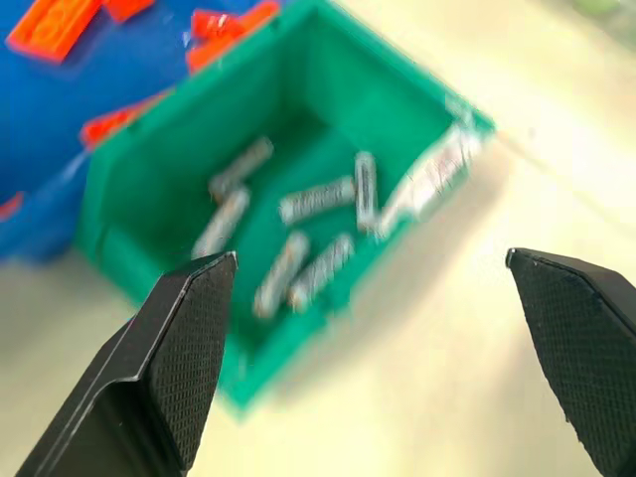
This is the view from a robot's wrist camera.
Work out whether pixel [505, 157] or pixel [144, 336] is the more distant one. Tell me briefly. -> It would be pixel [505, 157].
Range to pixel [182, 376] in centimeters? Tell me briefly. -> Depth: 6.7 centimeters.
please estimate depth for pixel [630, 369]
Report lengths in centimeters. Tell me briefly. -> I'd estimate 6.2 centimeters.
